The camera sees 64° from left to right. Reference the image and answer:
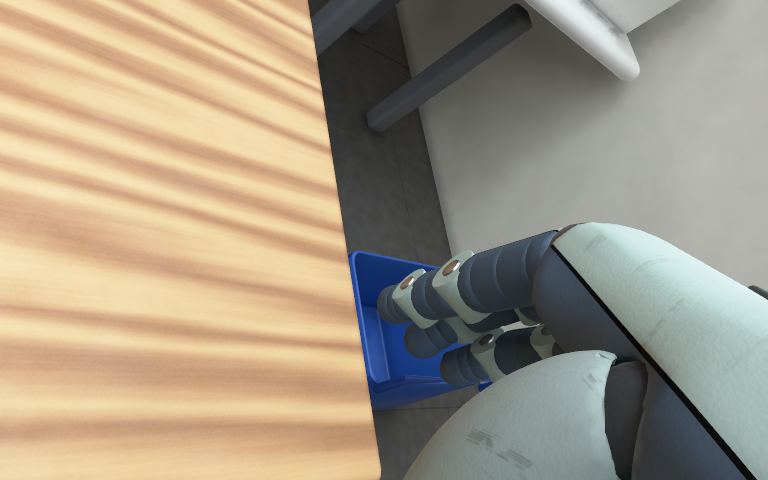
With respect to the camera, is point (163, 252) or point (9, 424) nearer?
point (9, 424)

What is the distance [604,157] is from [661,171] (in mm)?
179

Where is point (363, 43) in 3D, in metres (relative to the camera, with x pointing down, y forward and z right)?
(-0.740, 2.325, -0.077)

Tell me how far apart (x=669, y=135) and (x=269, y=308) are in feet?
5.059

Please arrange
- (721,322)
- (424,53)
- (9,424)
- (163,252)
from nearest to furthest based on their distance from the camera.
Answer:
(721,322) → (9,424) → (163,252) → (424,53)

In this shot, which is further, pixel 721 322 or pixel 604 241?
pixel 604 241

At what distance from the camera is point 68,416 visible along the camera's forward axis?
0.374 metres

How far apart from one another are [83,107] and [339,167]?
147.6 centimetres

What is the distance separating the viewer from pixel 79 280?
1.349 feet

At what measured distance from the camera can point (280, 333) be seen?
514mm

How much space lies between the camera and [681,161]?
66.51 inches

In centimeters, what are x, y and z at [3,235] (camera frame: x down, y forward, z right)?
(-0.3, 38.8, -23.9)

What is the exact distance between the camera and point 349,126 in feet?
6.741

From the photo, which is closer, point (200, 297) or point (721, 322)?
point (721, 322)

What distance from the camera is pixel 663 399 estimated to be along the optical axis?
0.069 meters

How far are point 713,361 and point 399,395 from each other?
1429 mm

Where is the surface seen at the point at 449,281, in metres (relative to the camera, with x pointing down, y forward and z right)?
(0.010, 0.149, 0.016)

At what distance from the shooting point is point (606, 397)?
7.7 cm

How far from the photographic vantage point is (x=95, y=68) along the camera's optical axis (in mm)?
485

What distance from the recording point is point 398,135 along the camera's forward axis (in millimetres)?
2250

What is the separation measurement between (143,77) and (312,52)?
23.5cm

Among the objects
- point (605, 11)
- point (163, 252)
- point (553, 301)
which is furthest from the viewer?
point (605, 11)

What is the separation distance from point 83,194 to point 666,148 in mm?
1646
